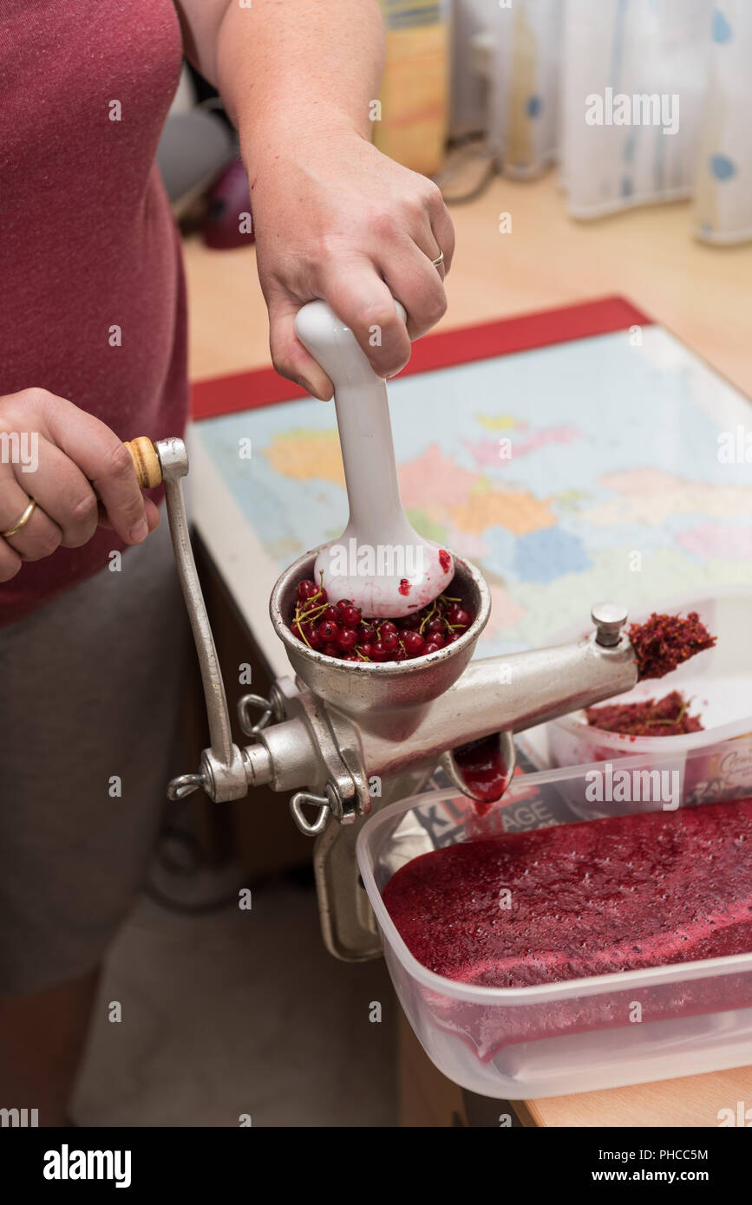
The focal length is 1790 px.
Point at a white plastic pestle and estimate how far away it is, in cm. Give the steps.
Position in the image: (370, 485)
Opposite edges: (324, 302), (396, 617)
Size in pixels = √((396 − 324)² + (617 − 302)²) = 323 px
Physical size ≈ 15.9 cm
Distance = focal length × physical size / size in pixels = 1790 × 15.9 / 323 = 88.1 cm
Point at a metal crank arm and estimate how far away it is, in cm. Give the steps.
Position in the image: (223, 747)
Opposite edges: (158, 440), (223, 802)
Size in pixels = √((223 − 158)² + (802 − 440)²) = 368 px
Physical size ≈ 18.2 cm
Distance = focal length × physical size / size in pixels = 1790 × 18.2 / 368 = 88.5 cm
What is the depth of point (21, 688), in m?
1.121
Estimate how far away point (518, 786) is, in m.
0.949
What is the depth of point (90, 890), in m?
1.267
